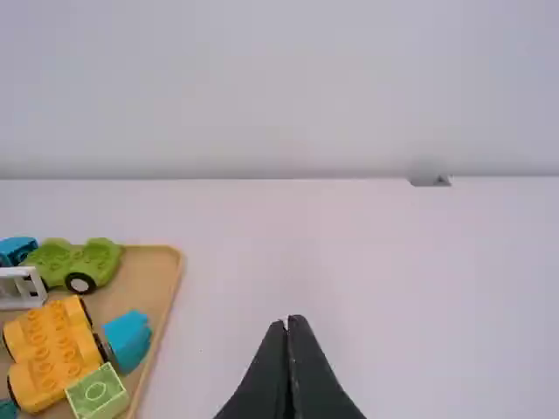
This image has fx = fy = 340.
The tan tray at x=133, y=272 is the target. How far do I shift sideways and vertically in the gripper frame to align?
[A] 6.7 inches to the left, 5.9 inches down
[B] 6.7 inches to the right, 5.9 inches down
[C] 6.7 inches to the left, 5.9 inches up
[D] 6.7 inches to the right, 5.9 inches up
[A]
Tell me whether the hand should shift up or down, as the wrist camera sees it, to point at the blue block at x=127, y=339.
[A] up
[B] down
[B]
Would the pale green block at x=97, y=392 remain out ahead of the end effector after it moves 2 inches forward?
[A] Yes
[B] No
[A]
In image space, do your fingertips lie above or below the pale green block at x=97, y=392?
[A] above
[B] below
[A]
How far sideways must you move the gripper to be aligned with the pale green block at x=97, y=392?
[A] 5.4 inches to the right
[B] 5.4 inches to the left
[B]
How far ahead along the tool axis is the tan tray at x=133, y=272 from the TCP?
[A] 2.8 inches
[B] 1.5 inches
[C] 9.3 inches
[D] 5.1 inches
[C]
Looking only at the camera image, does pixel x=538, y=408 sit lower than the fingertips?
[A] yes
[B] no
[A]
